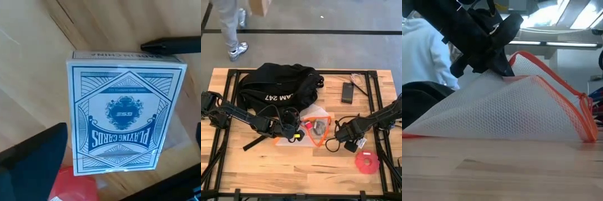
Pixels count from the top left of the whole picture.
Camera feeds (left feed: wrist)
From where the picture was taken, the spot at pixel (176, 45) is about 4.0 inches away.
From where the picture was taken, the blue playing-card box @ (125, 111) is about 4.3 inches away.
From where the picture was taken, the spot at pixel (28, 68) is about 4.3 inches away.
